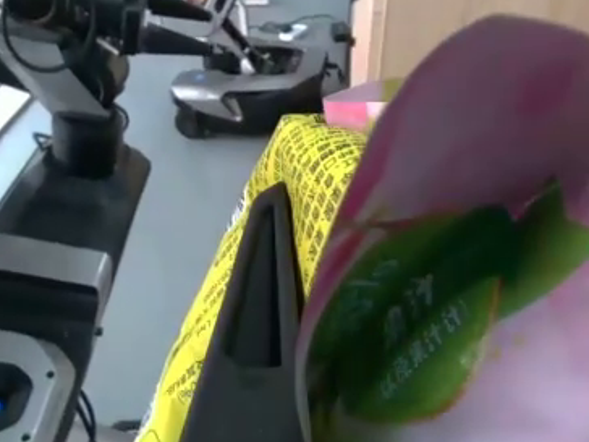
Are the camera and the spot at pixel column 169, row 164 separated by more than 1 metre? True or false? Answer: true
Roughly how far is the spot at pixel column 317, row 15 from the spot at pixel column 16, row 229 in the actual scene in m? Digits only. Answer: 2.62
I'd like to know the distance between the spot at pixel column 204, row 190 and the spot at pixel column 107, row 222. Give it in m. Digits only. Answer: 1.20
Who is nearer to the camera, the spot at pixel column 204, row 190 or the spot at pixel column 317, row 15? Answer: spot at pixel column 204, row 190
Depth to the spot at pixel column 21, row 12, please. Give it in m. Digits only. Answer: 0.49
